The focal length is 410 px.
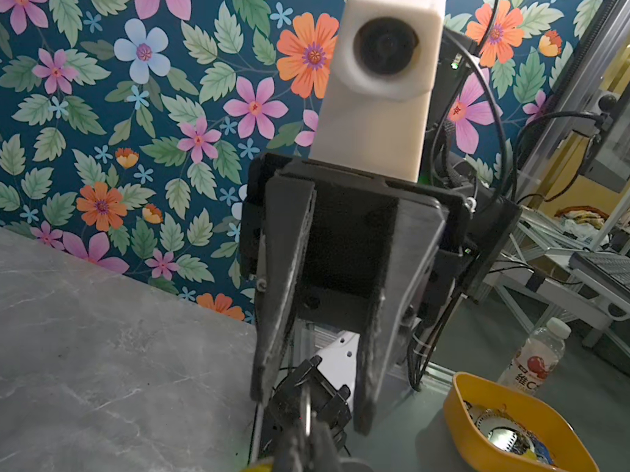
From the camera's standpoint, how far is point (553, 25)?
0.609 m

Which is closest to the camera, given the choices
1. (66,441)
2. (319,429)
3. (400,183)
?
(319,429)

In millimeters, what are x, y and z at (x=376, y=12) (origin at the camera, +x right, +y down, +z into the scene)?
(20, -67, 127)

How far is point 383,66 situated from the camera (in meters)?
0.139

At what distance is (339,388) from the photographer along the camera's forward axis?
18.34 inches

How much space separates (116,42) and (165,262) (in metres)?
0.364

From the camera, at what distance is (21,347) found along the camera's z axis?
0.515 meters

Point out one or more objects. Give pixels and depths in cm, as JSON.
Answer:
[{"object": "yellow bowl", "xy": [517, 433], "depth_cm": 76.4}]

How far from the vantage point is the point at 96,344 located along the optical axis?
1.864 ft

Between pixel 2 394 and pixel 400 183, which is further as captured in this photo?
pixel 2 394

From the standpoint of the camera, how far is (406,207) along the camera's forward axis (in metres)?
0.165

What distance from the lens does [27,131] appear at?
0.678 m

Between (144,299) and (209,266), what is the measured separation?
136 millimetres

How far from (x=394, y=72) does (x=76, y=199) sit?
2.439ft

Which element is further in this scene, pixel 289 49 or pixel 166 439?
pixel 289 49

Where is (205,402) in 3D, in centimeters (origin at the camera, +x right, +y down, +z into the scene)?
(-15.0, 21.0, 57.0)

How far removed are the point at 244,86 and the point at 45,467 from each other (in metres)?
0.525

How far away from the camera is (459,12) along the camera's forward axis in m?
0.602
